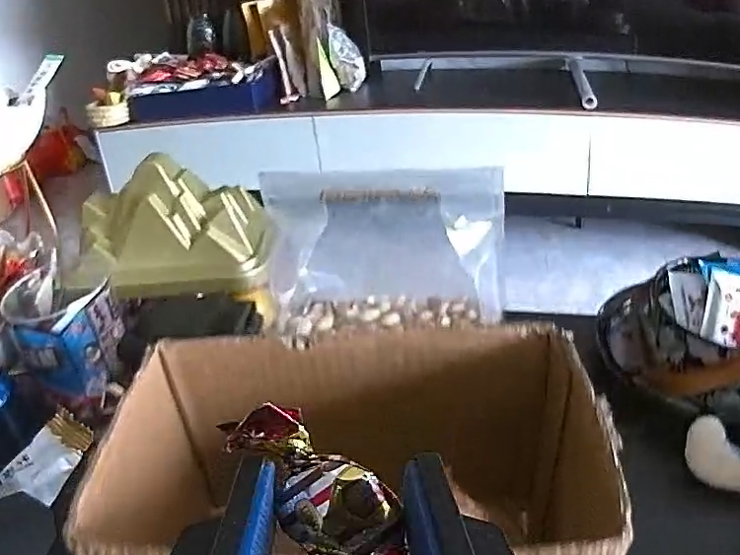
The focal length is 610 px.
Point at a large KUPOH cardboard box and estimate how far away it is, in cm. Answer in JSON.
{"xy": [508, 405], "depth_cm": 34.4}
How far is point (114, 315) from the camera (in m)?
0.465
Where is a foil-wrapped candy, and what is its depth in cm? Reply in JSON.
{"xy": [338, 513], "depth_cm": 11.2}
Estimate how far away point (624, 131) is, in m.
1.201
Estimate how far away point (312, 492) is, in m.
0.113
